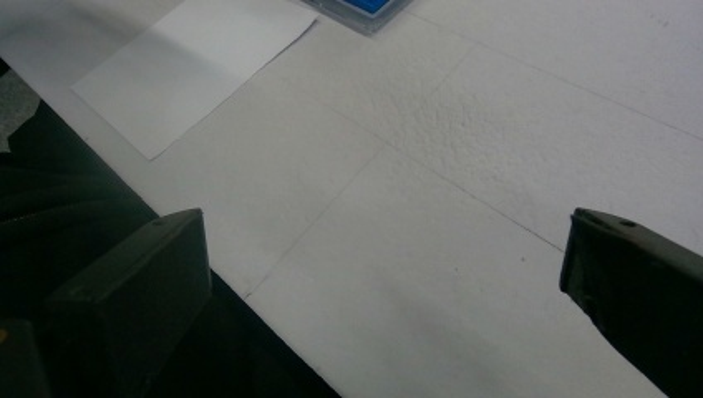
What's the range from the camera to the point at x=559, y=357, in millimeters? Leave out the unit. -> 143
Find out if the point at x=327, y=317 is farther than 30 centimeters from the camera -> No
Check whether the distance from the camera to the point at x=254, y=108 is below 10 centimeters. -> No
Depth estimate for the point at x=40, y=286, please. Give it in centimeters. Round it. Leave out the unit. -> 17
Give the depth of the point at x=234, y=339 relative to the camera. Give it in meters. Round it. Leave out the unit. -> 0.16
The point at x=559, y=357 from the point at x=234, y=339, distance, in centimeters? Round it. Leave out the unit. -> 14
